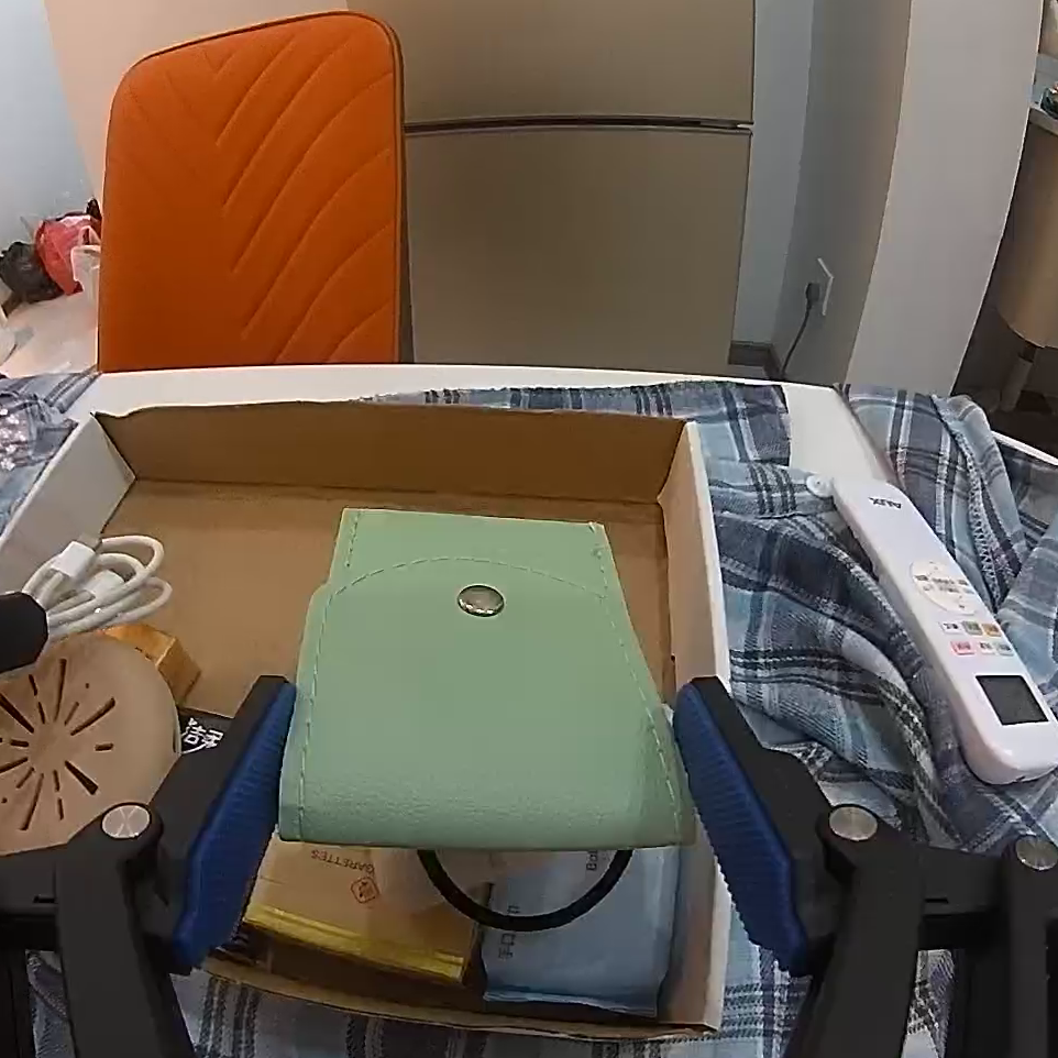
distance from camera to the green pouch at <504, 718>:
116mm
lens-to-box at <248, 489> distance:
263mm
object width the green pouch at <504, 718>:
67mm
